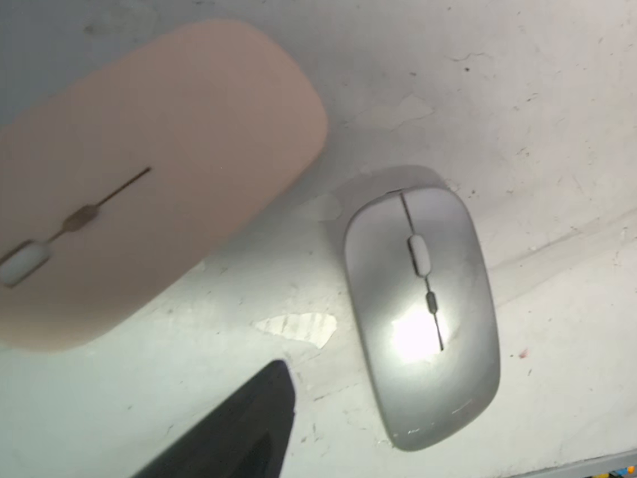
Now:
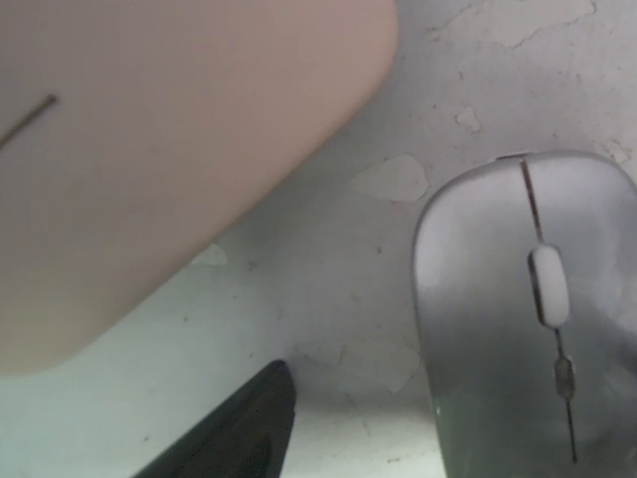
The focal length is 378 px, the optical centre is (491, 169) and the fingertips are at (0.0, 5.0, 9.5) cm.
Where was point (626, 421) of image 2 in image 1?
[468, 324]
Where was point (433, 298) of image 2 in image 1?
[350, 271]
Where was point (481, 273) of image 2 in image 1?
[377, 254]
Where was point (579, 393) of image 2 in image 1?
[440, 310]
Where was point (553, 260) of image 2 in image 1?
[420, 241]
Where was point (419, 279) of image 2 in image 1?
[347, 261]
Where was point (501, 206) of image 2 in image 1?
[391, 216]
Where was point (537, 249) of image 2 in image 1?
[411, 236]
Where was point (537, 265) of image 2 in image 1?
[412, 245]
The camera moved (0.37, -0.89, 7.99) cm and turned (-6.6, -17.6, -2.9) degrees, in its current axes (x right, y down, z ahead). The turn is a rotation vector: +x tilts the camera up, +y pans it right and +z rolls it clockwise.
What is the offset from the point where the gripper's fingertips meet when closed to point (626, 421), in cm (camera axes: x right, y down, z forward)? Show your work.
Match in image 1: (468, 324)
Lens distortion: small
Corrected for the turn = (468, 324) rotated by (6.6, 17.6, 2.9) degrees = (578, 280)
Shift in y = 280 - 421 = -141 px
Pixels from centre = 280 - 169 = 111 px
Depth = (focal length * move down - pixels from centre * move ahead) / shift = (378 * (-0.89) - 111 * 7.99) / (-141) = (-336.42 - 886.89) / (-141) = -1223.31 / (-141) = 8.7 cm
Right of the camera ~ 3.1 cm
Down from the camera ~ 5.4 cm
Offset = (right, down, depth) - fingertips = (3.1, 5.4, 8.7) - (0.0, 5.0, 9.5) = (3.1, 0.4, -0.8) cm
Between the fingers? maybe
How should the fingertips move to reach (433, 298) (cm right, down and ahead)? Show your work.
Match in image 1: (350, 271)
Lens distortion: small
Corrected for the turn = (350, 271) rotated by (6.6, 17.6, 2.9) degrees = (470, 217)
Shift in y = 217 - 298 = -81 px
Pixels from centre = 217 - 169 = 48 px
Depth = (focal length * move down - pixels from centre * move ahead) / shift = (378 * (-0.89) - 48 * 7.99) / (-81) = (-336.42 - 383.52) / (-81) = -719.94 / (-81) = 8.9 cm
Right of the camera ~ -1.4 cm
Down from the camera ~ 2.8 cm
Offset = (right, down, depth) - fingertips = (-1.4, 2.8, 8.9) - (0.0, 5.0, 9.5) = (-1.4, -2.2, -0.6) cm
Between the fingers? no
